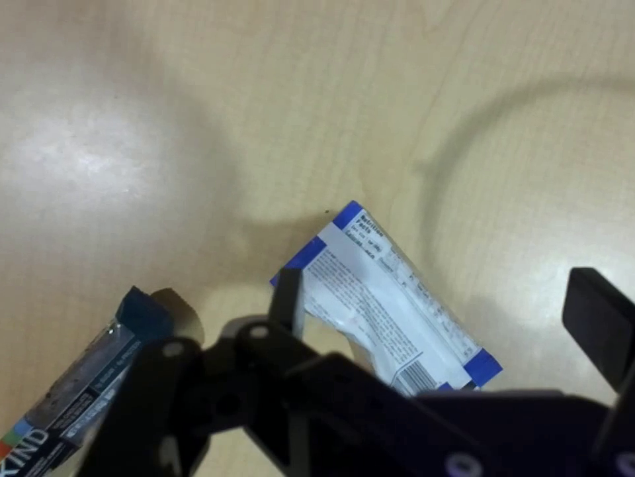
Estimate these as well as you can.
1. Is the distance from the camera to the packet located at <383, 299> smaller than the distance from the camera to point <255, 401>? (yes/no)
no
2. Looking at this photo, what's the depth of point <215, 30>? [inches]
12.0 in
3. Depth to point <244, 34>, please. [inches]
12.0 in
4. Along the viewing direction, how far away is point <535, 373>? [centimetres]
29.7 cm
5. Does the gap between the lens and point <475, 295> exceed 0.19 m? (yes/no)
yes
